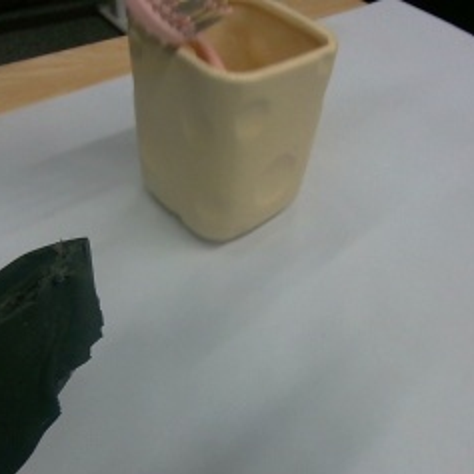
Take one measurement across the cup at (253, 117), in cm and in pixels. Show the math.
Actual size ≈ 10.2 cm
Edges: (136, 128), (321, 112)
Apparent size = √((321 − 136)² + (128 − 112)²) = 186 px
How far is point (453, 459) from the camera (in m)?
0.200
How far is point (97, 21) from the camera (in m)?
1.698
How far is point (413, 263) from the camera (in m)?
0.276
